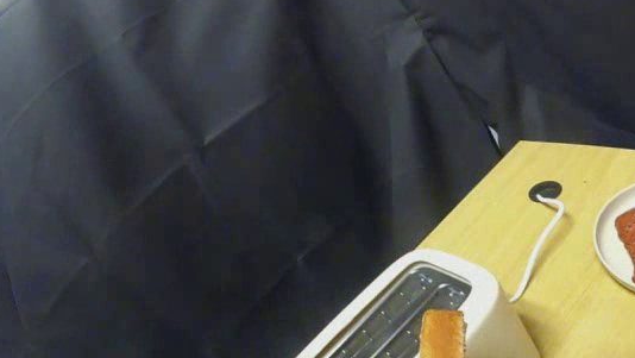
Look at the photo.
* **the white two-slot toaster seen at column 384, row 352 depth estimate:** 25.8 cm
* **point column 567, row 129 depth value:** 79.8 cm
* **closest to lens, point column 213, row 294 or point column 526, row 349:** Point column 526, row 349
* **point column 513, row 201 depth value:** 57.6 cm
* **nearest pick (point column 157, row 263, point column 379, row 138):** Point column 157, row 263
* **distance from camera to point column 584, row 272:** 36.7 cm
* **dist point column 513, row 201 to the white two-slot toaster seen at column 384, row 352:** 43.2 cm
